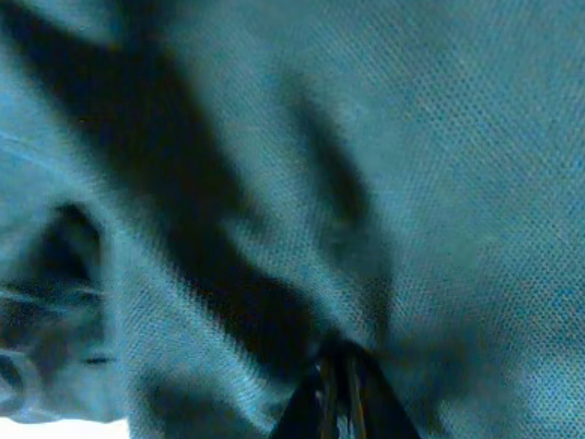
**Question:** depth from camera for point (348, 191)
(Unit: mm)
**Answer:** Roughly 107 mm.

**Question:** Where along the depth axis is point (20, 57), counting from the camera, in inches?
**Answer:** 4.8 in, roughly.

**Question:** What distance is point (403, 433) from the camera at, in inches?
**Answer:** It's 2.4 in away.

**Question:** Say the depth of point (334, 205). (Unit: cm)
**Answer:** That's 10.8 cm.

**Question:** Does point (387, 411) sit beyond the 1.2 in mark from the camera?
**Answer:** yes

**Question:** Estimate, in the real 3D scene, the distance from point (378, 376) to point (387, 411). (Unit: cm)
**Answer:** Estimated: 1.2 cm.

